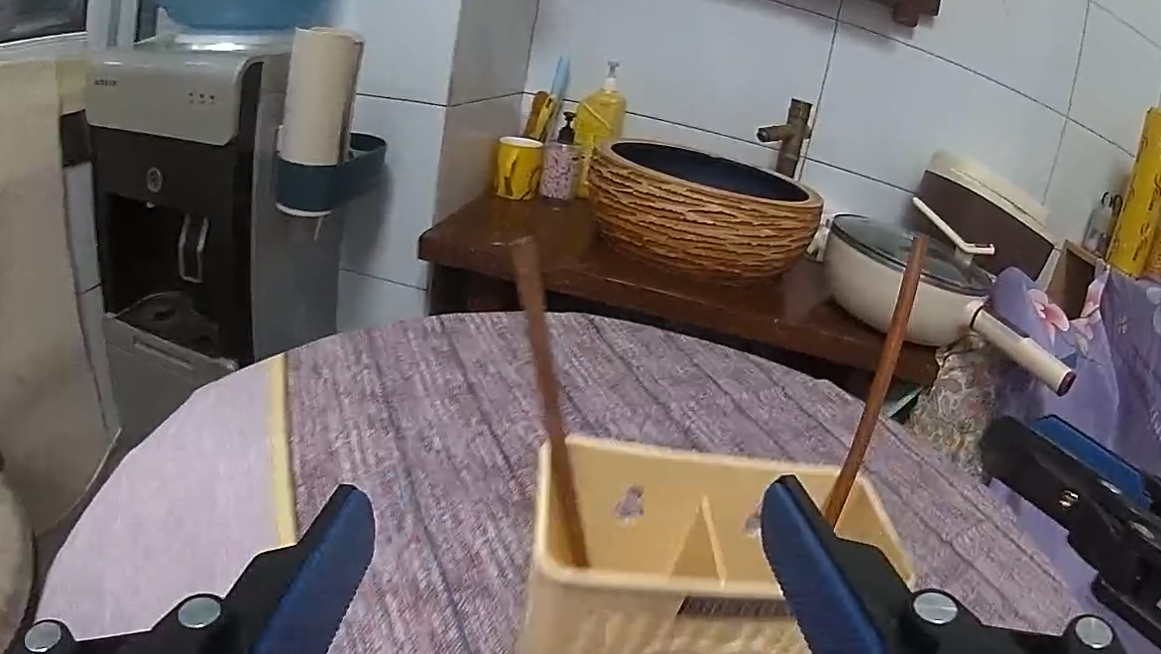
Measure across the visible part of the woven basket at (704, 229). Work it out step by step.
Real size ≈ 33.6 cm
Edges: (590, 183), (807, 245)
Size in pixels = sqrt((807 - 590)^2 + (245 - 183)^2) = 226 px
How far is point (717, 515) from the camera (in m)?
0.246
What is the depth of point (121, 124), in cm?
61.8
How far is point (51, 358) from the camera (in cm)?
68.2
